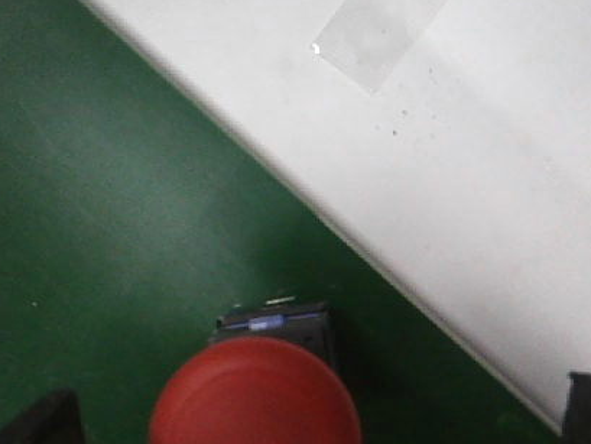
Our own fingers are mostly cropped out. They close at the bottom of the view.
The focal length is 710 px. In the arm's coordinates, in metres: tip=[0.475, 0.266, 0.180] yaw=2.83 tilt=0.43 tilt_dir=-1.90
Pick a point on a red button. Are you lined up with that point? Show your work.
Red button: at (255, 425)
Spot straight below the gripper: (336, 431)
Error right in the image: about -0.014 m
Error up in the image: about 0.002 m
Image right, in the arm's axes = (cos(yaw), sin(yaw)) = (cos(2.83), sin(2.83)) = (-0.952, 0.307)
Image up, in the arm's axes = (-sin(yaw), cos(yaw)) = (-0.307, -0.952)
Move = error right * image right + error up * image up = -0.014 * (-0.952, 0.307) + 0.002 * (-0.307, -0.952) = (0.013, -0.006) m
Goal = tip + move = (0.475, 0.266) + (0.013, -0.006) = (0.488, 0.260) m
Length of the move = sqrt(0.013^2 + (-0.006)^2) = 0.014 m
Lined up (within 0.02 m)? 0.014 < 0.02, so yes
